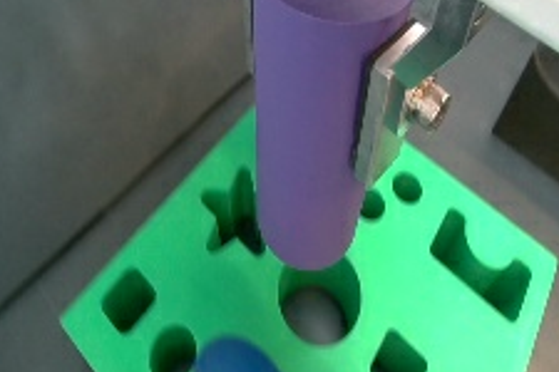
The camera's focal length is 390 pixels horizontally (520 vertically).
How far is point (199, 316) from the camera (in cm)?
23.3
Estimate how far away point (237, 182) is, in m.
0.287
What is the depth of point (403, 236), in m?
0.265
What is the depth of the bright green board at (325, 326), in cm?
23.4
